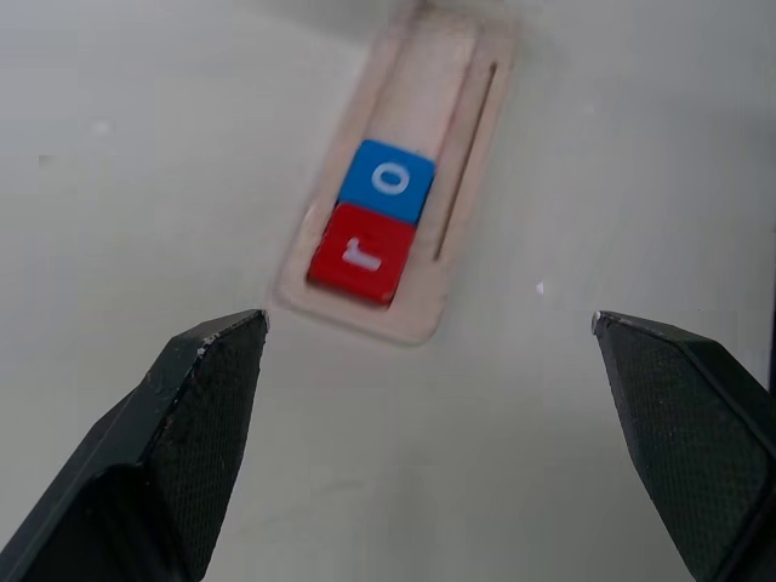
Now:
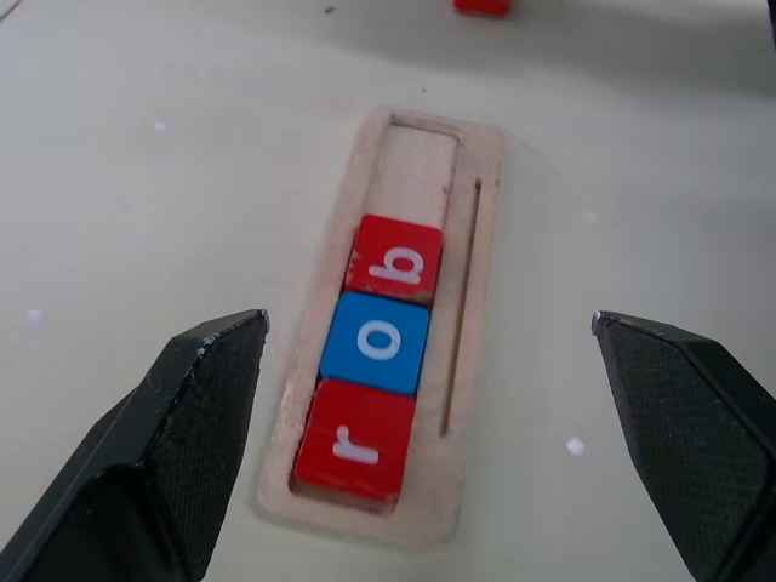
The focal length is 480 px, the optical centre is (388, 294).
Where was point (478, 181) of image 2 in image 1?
[494, 62]
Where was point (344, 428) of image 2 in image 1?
[355, 239]
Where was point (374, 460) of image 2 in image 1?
[376, 267]
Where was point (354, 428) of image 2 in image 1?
[363, 240]
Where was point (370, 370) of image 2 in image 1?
[380, 200]
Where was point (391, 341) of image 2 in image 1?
[400, 181]
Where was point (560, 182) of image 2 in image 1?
[568, 74]
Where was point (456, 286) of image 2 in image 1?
[462, 148]
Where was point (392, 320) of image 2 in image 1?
[403, 165]
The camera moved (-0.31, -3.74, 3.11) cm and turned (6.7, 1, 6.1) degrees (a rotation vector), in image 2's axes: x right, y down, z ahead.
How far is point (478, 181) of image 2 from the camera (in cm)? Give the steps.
Same point in image 1: (494, 62)
Lens distortion: small
With the camera's turn undone = (494, 62) rotated by (-6.7, -1, -6.1) degrees = (459, 120)
Shift in y = 120 - 181 = -61 px
Pixels from centre = 120 - 294 = -174 px
Depth = (focal length * move down - pixels from centre * move ahead) / shift = (480 * (-3.74) - (-174) * 3.11) / (-61) = (-1795.2 - (-541.14)) / (-61) = -1254.06 / (-61) = 20.6 cm
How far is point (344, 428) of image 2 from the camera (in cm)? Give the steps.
Same point in image 1: (355, 239)
Lens distortion: small
With the camera's turn undone = (355, 239) rotated by (-6.7, -1, -6.1) degrees = (344, 299)
Shift in y = 299 - 428 = -129 px
Pixels from centre = 299 - 294 = 5 px
Depth = (focal length * move down - pixels from centre * move ahead) / shift = (480 * (-3.74) - 5 * 3.11) / (-129) = (-1795.2 - 15.55) / (-129) = -1810.75 / (-129) = 14.0 cm
